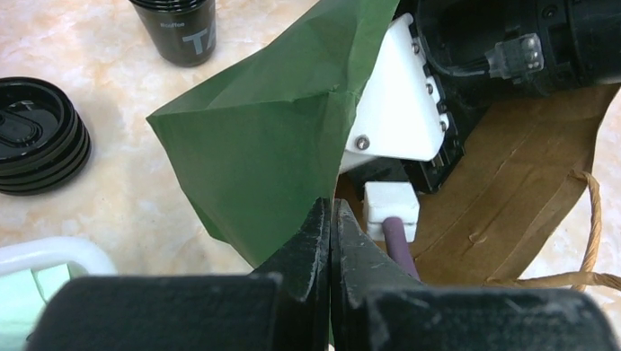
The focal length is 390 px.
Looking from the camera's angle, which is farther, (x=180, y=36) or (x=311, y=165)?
(x=180, y=36)

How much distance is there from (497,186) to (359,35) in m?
0.123

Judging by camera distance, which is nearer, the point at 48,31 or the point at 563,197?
the point at 563,197

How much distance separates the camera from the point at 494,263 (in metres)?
0.181

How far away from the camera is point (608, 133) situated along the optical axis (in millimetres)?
448

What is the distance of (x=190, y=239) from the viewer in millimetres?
355

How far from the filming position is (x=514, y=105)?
0.207m

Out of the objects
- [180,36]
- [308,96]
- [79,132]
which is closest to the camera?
[308,96]

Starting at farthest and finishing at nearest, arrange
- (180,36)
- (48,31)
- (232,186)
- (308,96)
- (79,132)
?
(48,31)
(180,36)
(79,132)
(232,186)
(308,96)

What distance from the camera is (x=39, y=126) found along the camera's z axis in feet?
1.122

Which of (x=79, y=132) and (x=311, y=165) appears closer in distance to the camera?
(x=311, y=165)

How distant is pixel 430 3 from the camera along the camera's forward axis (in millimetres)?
178

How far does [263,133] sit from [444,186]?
0.112 meters

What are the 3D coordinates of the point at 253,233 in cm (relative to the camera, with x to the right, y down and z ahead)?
(-2.7, 2.8, 19.0)

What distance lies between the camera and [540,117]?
0.649 feet

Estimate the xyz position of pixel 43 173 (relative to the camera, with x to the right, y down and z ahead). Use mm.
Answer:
(-220, -2, 330)

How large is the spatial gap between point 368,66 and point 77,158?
0.317 metres

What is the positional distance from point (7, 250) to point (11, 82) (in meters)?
0.177

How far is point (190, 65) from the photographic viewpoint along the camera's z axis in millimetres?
437

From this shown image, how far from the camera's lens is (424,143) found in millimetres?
151

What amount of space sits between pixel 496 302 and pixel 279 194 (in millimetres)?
135

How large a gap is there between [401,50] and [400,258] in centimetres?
8.3

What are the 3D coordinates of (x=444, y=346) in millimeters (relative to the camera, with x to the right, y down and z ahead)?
(10, 13, 30)
